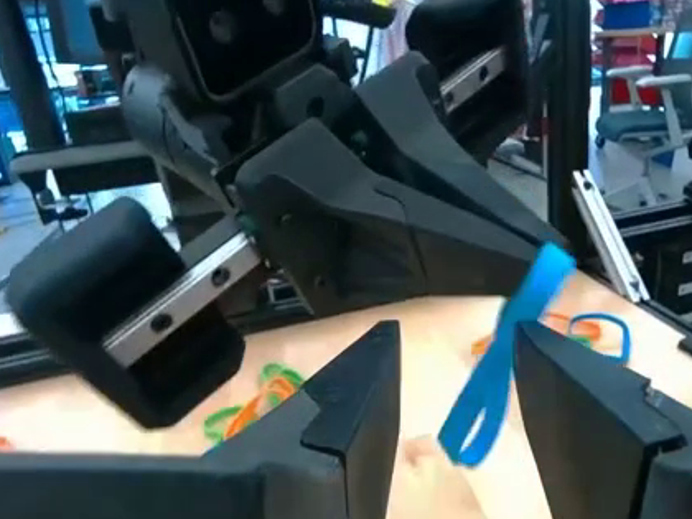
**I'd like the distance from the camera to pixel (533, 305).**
It's 4.5 inches away.

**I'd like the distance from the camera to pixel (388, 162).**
It's 6.2 inches away.

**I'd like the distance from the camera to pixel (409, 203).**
It's 5.4 inches away.

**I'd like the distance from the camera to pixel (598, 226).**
It's 20.3 inches away.

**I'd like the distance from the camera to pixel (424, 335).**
It's 18.9 inches away.

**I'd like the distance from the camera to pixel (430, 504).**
It's 12.0 inches away.

